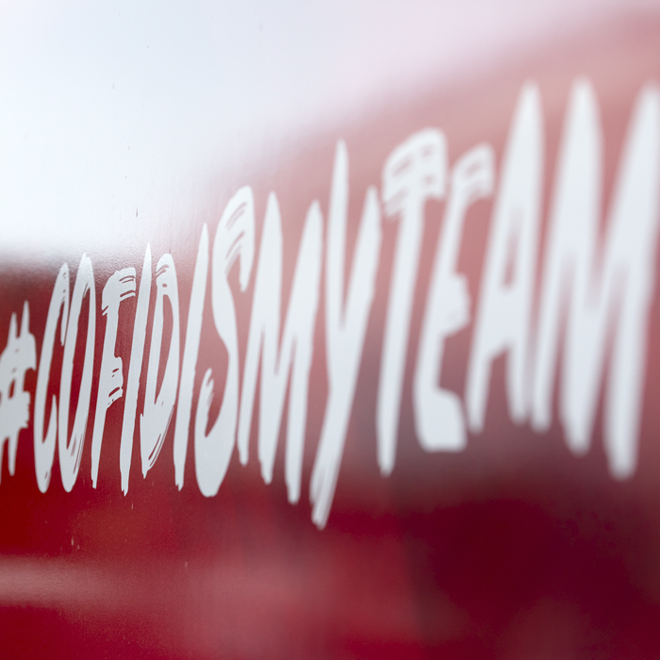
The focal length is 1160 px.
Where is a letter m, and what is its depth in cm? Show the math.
Position in the image: (287, 349)
Endpoints: (270, 482), (272, 193)
Size in pixels = √((272 − 270)² + (482 − 193)²) = 289 px
Real size ≈ 11.0 cm
Depth = focal length × real size ÷ size in pixels = 1160 × 11.0 ÷ 289 = 44.2 cm
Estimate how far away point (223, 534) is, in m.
0.470
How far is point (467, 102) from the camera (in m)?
0.382
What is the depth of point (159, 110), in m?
0.549
